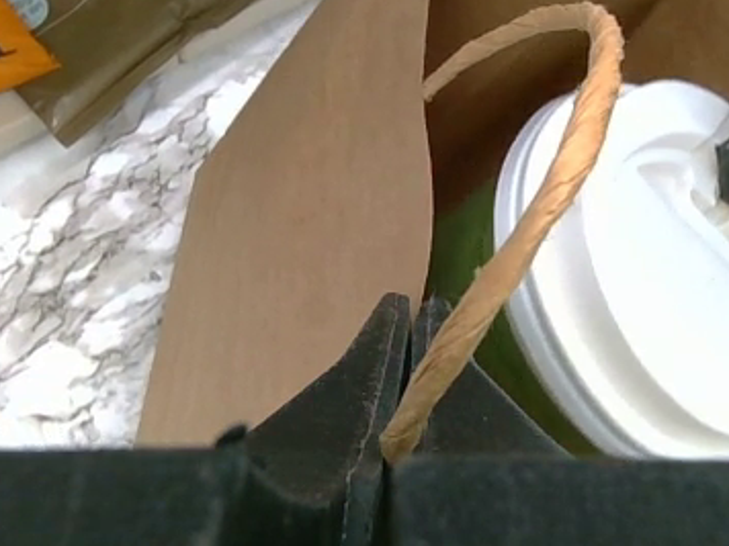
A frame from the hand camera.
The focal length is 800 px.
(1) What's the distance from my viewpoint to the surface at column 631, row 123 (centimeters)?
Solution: ~16.0 cm
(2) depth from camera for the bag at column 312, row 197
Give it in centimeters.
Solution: ~20.3 cm
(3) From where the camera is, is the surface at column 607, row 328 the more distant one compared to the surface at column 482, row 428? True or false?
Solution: true
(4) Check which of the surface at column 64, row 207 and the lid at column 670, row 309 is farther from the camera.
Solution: the surface at column 64, row 207
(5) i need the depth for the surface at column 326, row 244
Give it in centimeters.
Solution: ~19.0 cm
